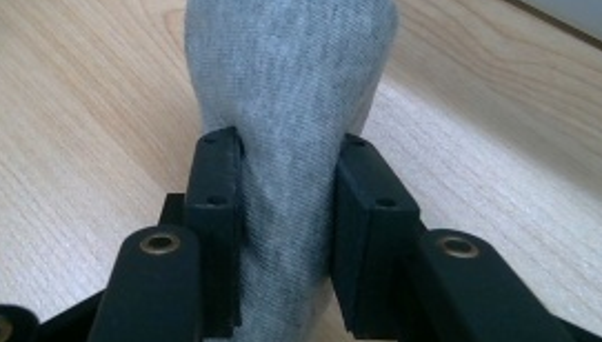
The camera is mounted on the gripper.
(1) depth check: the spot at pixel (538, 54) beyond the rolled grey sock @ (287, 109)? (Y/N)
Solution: Y
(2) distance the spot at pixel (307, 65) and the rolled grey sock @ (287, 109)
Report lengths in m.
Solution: 0.008 metres
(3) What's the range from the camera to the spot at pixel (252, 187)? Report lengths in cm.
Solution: 8.7 centimetres
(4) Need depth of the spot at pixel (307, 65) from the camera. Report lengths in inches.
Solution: 3.0 inches
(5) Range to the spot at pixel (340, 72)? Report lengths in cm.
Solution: 8.0 centimetres
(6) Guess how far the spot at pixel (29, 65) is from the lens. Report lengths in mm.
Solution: 165 millimetres
